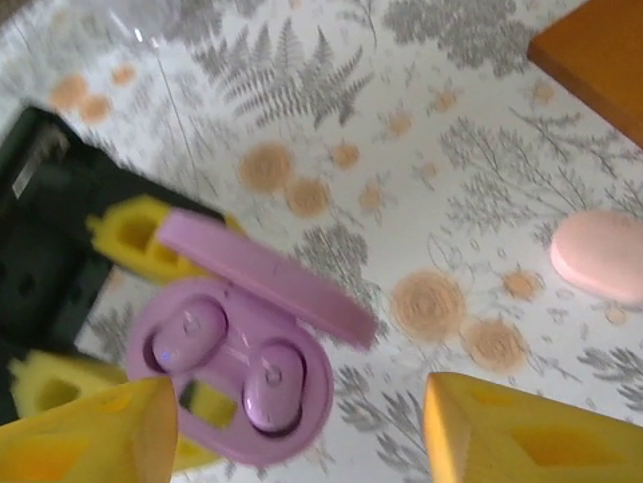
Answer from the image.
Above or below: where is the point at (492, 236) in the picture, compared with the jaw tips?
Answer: In the picture, the point at (492, 236) is above the jaw tips.
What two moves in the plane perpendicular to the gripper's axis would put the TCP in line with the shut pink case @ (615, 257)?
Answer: Move 164 mm right and 66 mm down.
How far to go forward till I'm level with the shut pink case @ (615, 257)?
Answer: It's 156 mm.
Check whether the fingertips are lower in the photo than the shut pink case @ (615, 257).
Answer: Yes.
